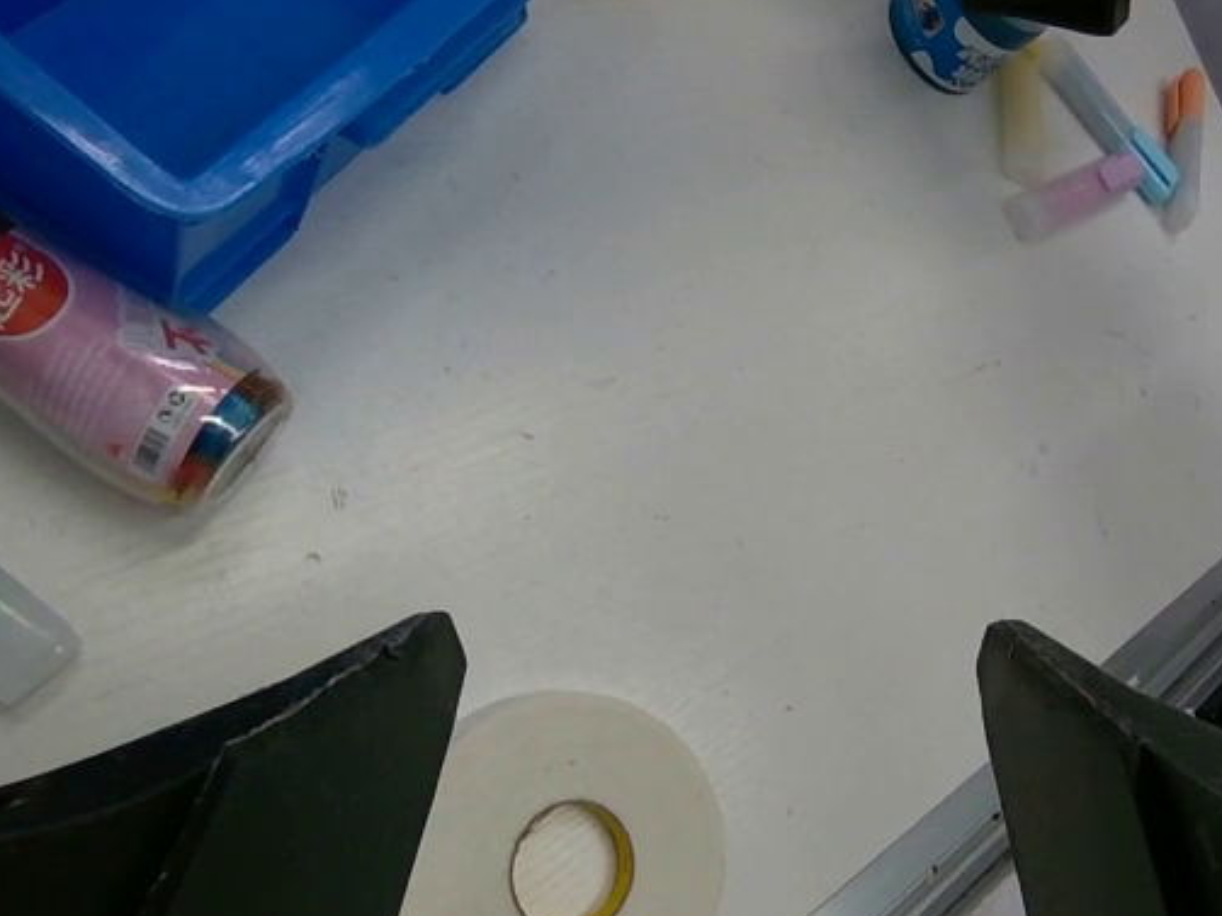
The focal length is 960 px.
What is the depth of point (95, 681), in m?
0.249
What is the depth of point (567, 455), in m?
0.336
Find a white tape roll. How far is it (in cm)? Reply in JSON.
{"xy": [555, 868], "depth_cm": 30.0}
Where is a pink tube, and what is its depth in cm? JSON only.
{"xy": [125, 387], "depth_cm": 22.9}
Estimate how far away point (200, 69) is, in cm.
29.2
